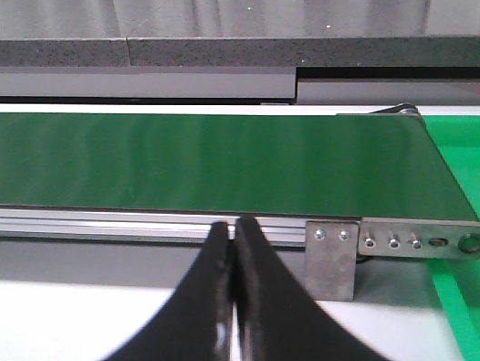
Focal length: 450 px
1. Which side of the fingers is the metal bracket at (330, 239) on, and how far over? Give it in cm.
Probably 6.2 cm right.
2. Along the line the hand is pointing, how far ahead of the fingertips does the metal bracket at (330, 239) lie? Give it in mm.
Close to 153 mm.
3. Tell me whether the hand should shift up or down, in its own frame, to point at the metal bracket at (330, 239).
Go down.
